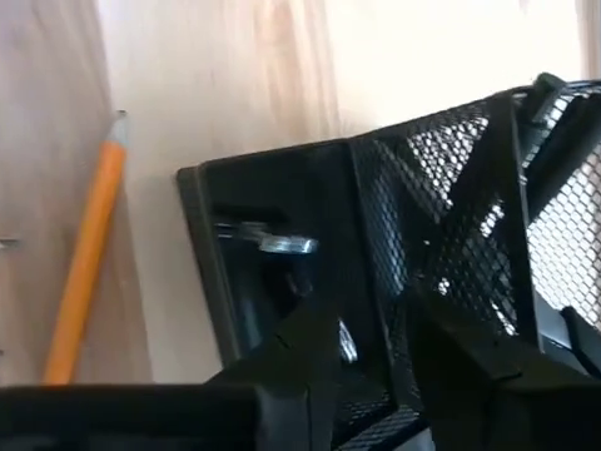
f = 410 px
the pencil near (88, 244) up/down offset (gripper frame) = up: 5mm
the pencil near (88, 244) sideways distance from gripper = left: 89mm
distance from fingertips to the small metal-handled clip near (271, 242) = 59mm
